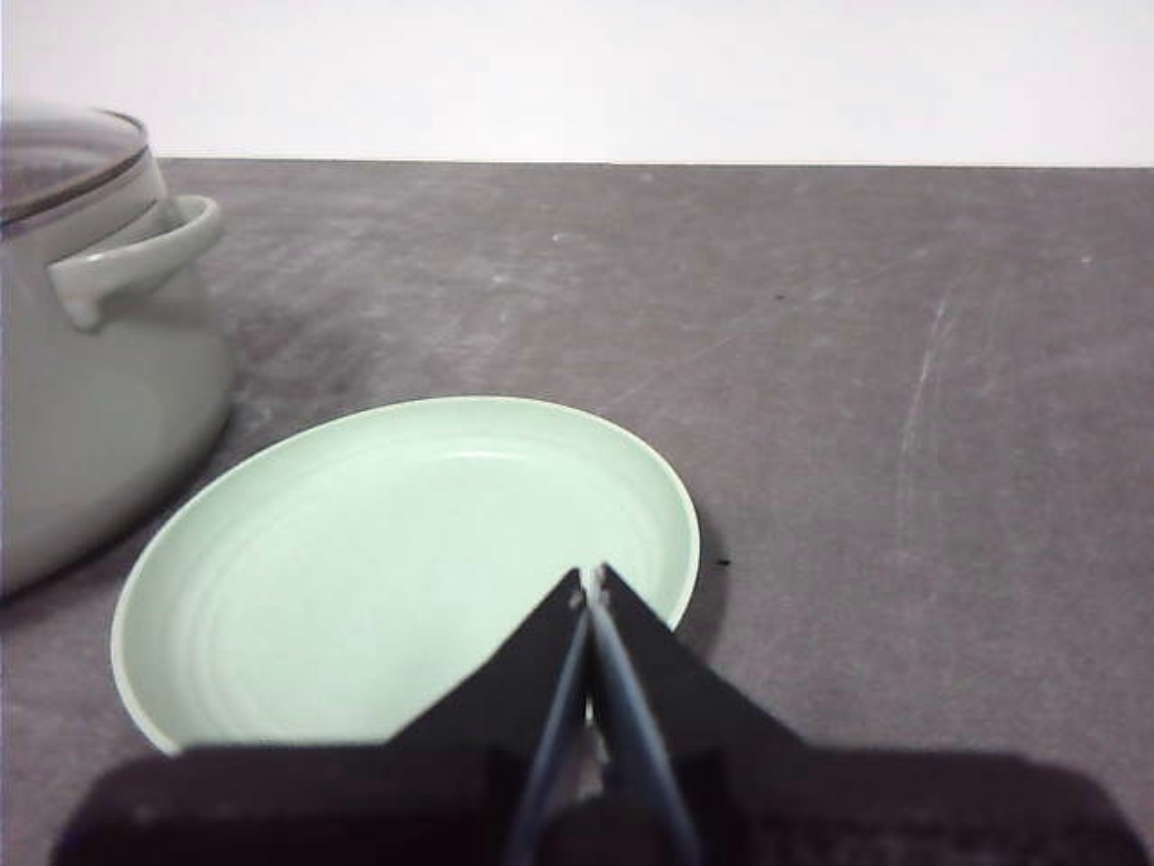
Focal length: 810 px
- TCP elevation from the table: 12.1cm
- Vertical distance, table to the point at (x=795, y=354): 0.0cm
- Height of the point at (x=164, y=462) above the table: 3.4cm
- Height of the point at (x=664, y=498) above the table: 2.0cm
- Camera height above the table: 21.6cm
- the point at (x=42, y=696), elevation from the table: 0.0cm
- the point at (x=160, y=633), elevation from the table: 1.6cm
